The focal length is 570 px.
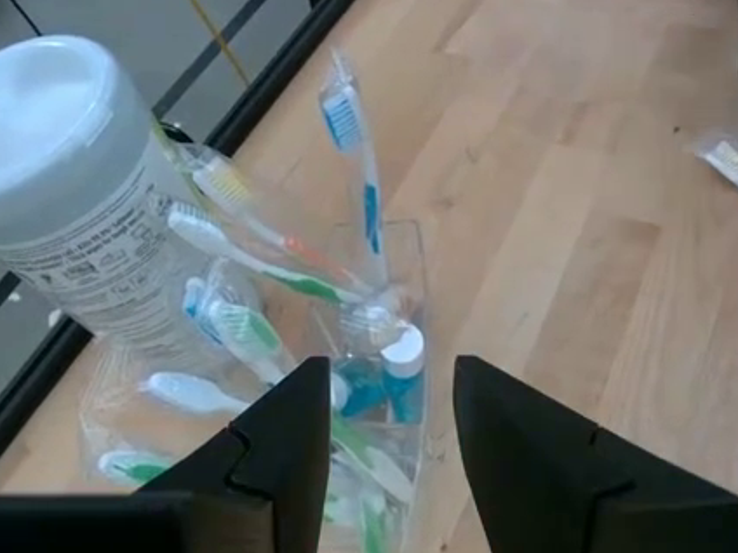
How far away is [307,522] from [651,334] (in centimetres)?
33.4

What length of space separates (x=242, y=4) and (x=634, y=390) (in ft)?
7.11

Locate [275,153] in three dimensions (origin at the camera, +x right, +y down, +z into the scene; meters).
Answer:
(-0.082, -0.107, 0.491)

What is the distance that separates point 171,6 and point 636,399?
2367mm

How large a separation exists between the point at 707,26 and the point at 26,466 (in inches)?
24.90

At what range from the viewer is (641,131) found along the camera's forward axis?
440 mm

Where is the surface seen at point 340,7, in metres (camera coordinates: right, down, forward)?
(-0.030, -0.274, 0.572)

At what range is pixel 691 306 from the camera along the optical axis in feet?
1.19

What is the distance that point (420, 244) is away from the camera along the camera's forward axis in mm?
420

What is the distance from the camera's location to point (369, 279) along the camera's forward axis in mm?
342

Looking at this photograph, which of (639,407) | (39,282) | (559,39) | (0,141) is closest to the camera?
(0,141)

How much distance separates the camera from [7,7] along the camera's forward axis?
2.39 meters

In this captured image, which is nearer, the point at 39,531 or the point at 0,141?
the point at 39,531

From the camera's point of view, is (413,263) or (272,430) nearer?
(272,430)

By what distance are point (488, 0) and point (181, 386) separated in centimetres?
49.7

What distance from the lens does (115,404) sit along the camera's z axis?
390mm

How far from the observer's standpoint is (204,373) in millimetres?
373

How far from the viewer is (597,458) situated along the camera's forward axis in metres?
0.07

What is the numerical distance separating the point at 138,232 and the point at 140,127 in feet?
0.16

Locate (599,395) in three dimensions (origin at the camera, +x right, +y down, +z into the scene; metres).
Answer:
(0.137, 0.071, 0.344)

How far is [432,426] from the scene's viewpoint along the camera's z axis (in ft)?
1.15

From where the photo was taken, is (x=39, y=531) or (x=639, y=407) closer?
(x=39, y=531)

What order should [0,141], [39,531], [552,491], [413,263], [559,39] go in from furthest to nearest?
[559,39] > [413,263] > [0,141] > [552,491] > [39,531]
